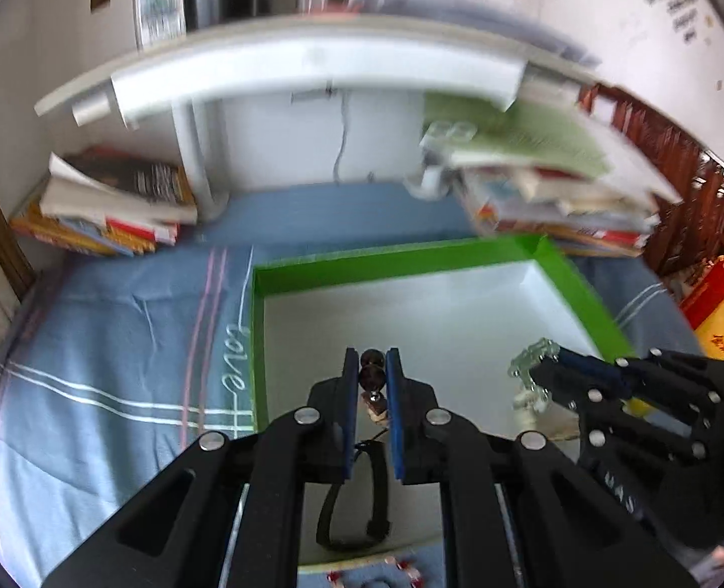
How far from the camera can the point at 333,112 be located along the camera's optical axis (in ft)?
1.297

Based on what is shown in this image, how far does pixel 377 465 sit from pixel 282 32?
10.59 inches

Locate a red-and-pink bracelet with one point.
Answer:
(416,584)

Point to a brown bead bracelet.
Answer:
(371, 368)

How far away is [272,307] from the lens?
25.2 cm

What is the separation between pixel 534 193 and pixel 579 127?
13.7 centimetres

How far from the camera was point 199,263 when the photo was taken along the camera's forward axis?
0.315 metres

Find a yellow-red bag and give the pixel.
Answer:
(722,312)

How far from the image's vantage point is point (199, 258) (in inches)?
12.52

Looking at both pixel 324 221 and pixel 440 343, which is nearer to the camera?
pixel 440 343

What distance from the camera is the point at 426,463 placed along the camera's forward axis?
0.066 meters

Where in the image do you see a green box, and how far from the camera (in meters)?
(400, 262), 0.249 meters

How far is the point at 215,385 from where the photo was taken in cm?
23.1

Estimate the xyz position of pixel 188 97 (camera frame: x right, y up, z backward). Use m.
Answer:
(-0.096, 0.105, -0.123)

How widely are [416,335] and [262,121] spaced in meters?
0.364

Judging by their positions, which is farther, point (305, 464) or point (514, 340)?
point (514, 340)

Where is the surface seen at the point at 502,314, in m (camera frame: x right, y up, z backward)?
(0.142, -0.021, -0.291)

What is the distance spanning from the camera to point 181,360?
0.242 m

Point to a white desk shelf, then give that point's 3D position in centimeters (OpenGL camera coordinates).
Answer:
(315, 76), at (-2.5, 11.2, -13.0)

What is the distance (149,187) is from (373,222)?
0.309 m

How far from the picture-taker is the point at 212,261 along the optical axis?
1.043 feet
